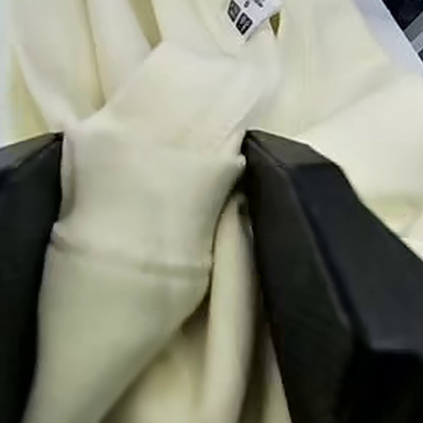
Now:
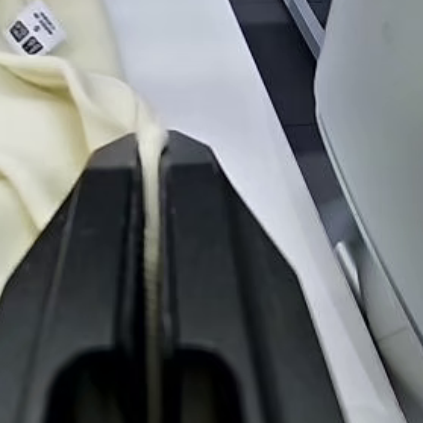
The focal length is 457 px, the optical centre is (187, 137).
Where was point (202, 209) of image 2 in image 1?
on the gripper
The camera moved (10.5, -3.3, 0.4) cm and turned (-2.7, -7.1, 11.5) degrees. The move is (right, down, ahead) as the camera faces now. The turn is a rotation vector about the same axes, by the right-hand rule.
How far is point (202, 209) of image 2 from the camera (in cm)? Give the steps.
Match in image 1: it moves with the camera, so can't triangulate
Estimated depth ≈ 6.9 cm
